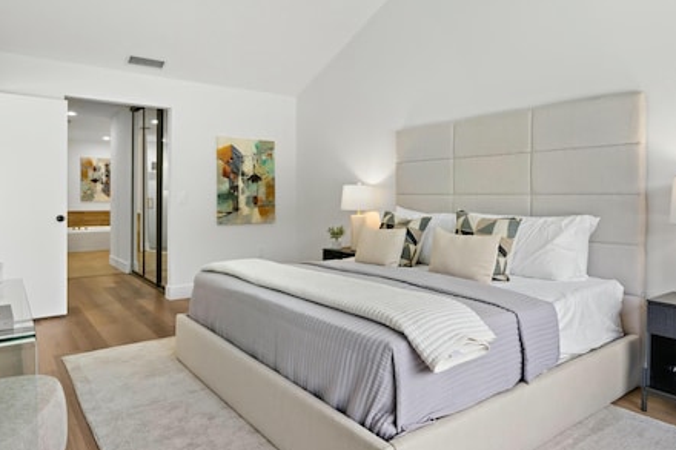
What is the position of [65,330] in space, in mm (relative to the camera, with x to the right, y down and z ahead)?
(-2315, 892, 4038)

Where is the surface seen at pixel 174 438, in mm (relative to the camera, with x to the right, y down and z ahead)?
(-778, 1008, 2296)

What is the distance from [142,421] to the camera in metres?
2.46

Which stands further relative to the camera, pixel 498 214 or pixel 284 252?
pixel 284 252

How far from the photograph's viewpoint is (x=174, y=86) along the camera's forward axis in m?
5.04

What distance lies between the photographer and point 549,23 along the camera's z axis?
336 cm

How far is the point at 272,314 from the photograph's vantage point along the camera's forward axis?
2.36 m

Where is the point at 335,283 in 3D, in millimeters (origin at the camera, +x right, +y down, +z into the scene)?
(-14, 305, 2535)

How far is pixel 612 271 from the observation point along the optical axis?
3.05m

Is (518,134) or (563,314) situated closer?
(563,314)

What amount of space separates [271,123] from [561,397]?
447cm

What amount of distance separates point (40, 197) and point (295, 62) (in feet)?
9.61

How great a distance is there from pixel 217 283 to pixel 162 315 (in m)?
1.91

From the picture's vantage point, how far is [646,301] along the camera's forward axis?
9.30ft

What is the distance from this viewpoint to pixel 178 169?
5.13 meters

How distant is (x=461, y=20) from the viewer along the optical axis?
3938 millimetres

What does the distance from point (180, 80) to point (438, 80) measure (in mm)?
2784

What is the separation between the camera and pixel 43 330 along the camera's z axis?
159 inches

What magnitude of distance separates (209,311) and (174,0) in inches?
108

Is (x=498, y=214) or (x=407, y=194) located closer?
(x=498, y=214)

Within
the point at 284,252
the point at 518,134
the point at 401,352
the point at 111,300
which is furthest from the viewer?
the point at 284,252

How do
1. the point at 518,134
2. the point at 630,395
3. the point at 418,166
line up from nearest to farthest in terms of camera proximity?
the point at 630,395, the point at 518,134, the point at 418,166

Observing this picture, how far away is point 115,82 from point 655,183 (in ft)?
15.4
